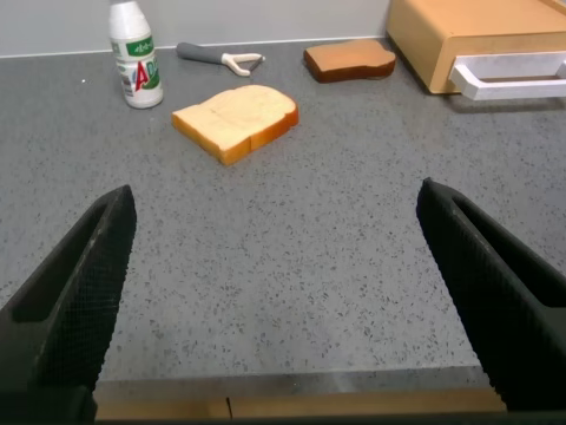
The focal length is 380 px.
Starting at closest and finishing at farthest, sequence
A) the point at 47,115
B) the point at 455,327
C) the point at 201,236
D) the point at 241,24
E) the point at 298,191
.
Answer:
the point at 455,327
the point at 201,236
the point at 298,191
the point at 47,115
the point at 241,24

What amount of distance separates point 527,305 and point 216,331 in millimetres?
233

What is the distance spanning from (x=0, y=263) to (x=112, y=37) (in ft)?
0.93

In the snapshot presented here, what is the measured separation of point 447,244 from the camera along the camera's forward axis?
0.11 m

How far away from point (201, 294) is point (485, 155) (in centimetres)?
34.0

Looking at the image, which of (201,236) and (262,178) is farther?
(262,178)

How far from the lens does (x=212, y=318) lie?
0.28 metres

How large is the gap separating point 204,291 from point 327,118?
0.28 m

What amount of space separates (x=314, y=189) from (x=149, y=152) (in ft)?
0.64

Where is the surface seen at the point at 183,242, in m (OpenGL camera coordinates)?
(-0.090, -0.027, -0.336)

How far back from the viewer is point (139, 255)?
1.061ft

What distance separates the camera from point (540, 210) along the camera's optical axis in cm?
37.8

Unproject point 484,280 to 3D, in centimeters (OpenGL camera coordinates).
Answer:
(4.5, -1.5, -9.0)

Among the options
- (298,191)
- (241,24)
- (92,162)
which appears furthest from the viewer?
(241,24)

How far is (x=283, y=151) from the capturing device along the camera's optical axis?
0.43m

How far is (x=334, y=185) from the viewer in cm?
39.5

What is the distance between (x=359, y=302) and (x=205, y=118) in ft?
0.90

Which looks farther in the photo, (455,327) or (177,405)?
(455,327)

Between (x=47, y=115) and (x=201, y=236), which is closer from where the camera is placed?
(x=201, y=236)

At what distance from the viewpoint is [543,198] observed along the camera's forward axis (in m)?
0.39

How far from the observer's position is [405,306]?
0.30 m

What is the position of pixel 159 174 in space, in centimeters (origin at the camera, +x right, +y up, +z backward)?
(-13.4, 4.2, -40.1)

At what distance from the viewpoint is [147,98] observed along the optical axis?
0.48 meters
